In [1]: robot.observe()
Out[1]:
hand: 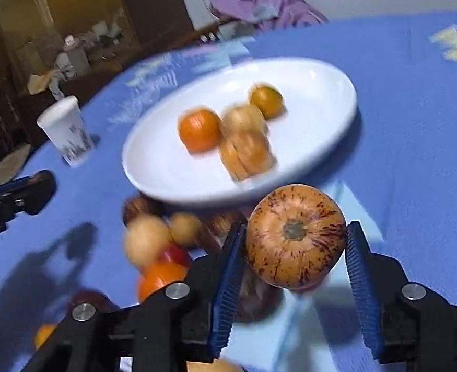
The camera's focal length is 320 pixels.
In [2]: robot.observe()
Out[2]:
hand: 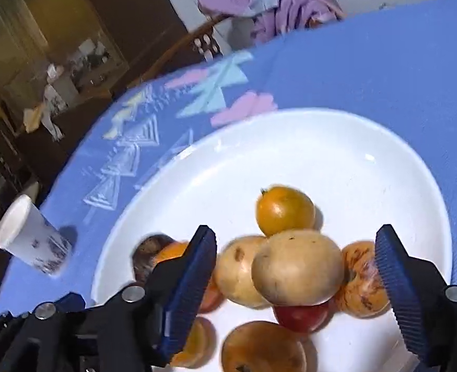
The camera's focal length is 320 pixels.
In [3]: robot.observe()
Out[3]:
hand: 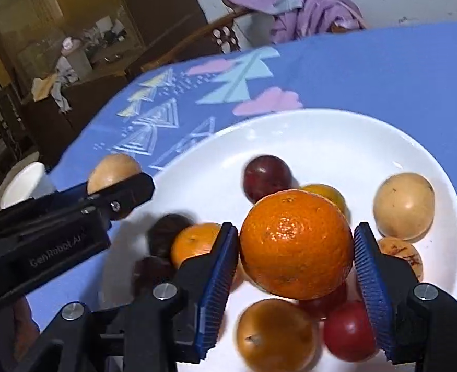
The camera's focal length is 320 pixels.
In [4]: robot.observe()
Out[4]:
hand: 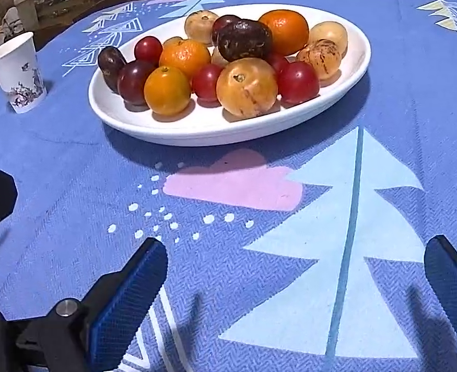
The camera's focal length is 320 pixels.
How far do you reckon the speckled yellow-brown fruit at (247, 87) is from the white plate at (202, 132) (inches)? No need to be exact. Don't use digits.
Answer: Two inches.
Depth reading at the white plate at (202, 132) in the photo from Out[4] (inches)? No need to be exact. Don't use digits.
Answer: Seven inches.
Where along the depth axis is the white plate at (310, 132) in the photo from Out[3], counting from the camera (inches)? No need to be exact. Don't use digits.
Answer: Eleven inches.
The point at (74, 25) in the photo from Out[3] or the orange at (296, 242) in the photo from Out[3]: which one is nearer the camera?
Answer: The orange at (296, 242) in the photo from Out[3].
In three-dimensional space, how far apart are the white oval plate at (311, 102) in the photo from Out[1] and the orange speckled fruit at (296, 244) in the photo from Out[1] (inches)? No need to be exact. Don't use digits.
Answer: Eleven inches.
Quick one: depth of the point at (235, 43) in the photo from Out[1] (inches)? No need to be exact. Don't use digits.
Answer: Twenty-four inches.
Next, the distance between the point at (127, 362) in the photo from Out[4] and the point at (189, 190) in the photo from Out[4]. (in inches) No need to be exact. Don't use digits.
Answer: Four inches.
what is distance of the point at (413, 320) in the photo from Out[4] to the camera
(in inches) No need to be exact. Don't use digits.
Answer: Five inches.
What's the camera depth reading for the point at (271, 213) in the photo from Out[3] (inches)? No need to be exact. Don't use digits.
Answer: Four inches.
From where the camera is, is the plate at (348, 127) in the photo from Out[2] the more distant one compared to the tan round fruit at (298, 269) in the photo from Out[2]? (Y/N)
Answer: Y.
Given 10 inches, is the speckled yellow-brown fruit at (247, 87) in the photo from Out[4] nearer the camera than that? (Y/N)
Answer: Y.
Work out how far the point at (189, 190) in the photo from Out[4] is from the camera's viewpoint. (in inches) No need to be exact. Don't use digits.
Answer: Eight inches.
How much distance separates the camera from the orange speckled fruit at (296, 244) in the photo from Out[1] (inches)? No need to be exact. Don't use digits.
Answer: Four inches.
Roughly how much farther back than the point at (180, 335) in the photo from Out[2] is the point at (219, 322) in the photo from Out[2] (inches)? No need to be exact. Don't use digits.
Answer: Five inches.
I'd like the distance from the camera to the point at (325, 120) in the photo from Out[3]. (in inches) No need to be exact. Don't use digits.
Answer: Ten inches.
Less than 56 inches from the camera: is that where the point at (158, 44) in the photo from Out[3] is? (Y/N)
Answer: Y.
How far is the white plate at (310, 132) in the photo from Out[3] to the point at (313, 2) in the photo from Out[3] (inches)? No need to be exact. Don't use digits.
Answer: Twenty-nine inches.
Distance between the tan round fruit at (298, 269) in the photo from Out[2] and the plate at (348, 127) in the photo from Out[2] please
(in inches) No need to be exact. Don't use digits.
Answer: Five inches.
